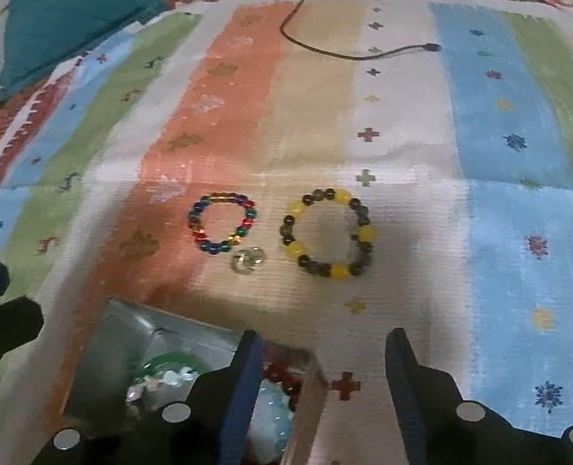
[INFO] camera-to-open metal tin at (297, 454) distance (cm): 17.2
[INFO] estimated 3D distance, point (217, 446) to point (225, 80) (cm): 44.7
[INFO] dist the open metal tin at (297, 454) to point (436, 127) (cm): 30.2
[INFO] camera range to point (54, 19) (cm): 62.9
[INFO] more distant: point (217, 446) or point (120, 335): point (120, 335)
